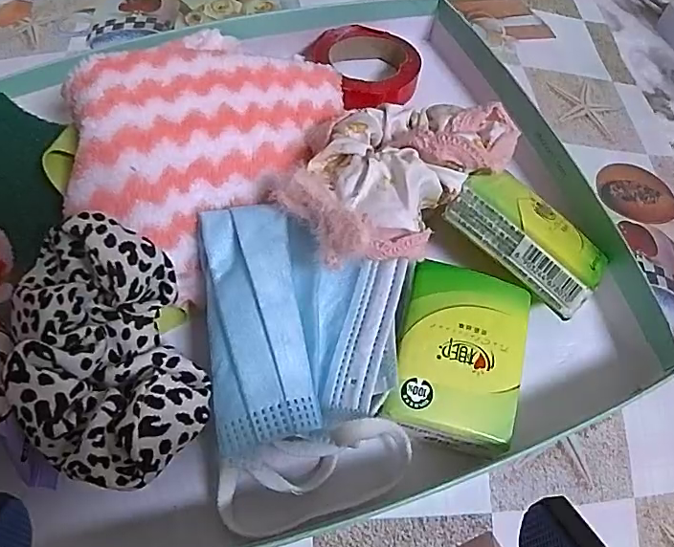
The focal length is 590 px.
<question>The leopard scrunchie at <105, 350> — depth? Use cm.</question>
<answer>17.7</answer>
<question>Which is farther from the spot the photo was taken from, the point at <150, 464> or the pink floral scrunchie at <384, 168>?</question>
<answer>pink floral scrunchie at <384, 168></answer>
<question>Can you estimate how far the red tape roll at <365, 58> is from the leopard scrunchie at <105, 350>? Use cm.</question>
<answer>21.2</answer>
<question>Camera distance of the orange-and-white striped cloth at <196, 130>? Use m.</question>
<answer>0.199</answer>
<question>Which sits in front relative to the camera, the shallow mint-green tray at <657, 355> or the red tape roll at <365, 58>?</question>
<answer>shallow mint-green tray</answer>
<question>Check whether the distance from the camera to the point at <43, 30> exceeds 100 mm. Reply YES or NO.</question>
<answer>YES.</answer>
